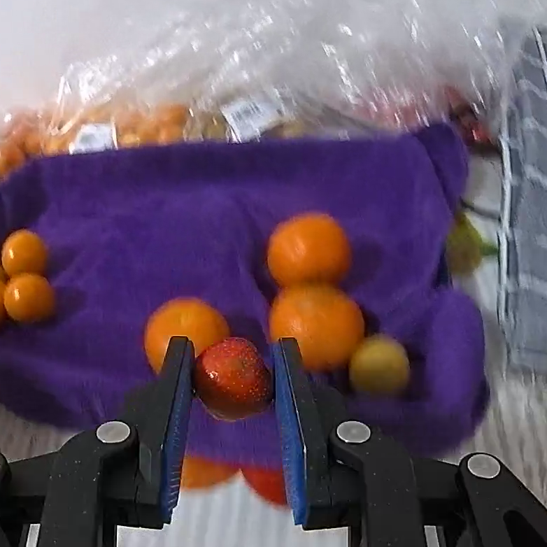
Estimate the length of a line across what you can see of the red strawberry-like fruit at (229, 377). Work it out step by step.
Real size ≈ 2.1 cm
Edge pixels: (214, 344), (248, 416)
Size in the image = √((248 - 214)² + (416 - 344)²) = 80 px
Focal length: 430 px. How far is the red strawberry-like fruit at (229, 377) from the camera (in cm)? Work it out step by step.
Depth = focal length · real size / size in the image = 430 · 2.1 / 80 = 11.3 cm
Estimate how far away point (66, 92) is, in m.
0.43
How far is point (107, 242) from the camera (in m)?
0.30
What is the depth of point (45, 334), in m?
0.24
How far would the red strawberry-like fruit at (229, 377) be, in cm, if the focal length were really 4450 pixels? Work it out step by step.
Depth = focal length · real size / size in the image = 4450 · 2.1 / 80 = 116.8 cm
